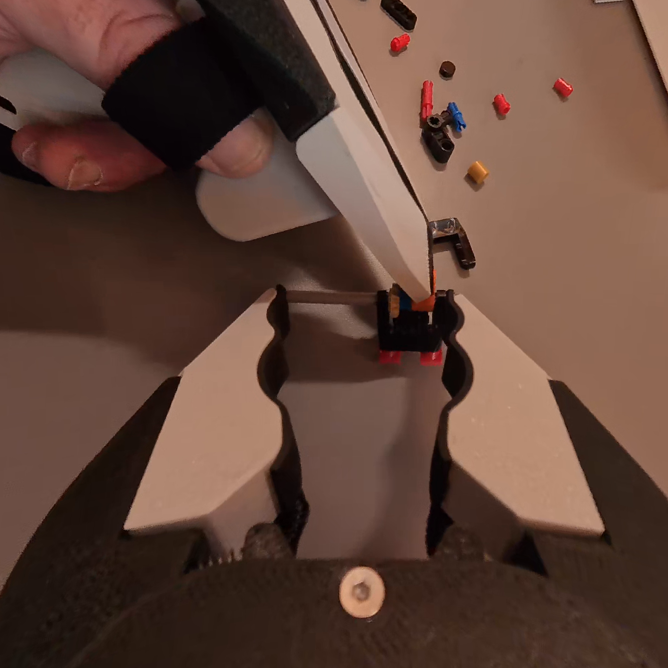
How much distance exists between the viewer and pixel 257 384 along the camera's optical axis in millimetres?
90

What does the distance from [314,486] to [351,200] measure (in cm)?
9.9

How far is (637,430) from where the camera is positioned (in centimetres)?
15.5

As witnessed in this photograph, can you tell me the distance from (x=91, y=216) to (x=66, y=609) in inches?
5.63

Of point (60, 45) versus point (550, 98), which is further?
point (550, 98)

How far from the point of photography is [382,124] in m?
0.12

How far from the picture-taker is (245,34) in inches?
3.04

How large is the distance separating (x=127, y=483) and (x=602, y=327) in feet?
0.62

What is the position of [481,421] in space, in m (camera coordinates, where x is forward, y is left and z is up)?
(0.077, -0.031, -0.018)

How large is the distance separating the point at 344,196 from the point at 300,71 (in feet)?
0.10

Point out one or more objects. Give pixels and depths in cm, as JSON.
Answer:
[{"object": "thin grey axle", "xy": [330, 296], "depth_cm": 15.0}, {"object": "small assembly", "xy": [409, 329], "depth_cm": 13.8}, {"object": "yellow bush", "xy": [478, 171], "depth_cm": 17.3}, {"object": "white stand", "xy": [649, 22], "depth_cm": 21.6}]

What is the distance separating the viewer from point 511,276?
0.551 ft

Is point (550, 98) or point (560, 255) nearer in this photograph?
point (560, 255)

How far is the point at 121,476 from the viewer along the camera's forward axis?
0.234ft

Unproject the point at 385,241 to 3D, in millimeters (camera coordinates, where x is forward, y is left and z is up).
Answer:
(109, -15, 27)

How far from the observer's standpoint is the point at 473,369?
0.09 metres

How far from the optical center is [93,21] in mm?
83
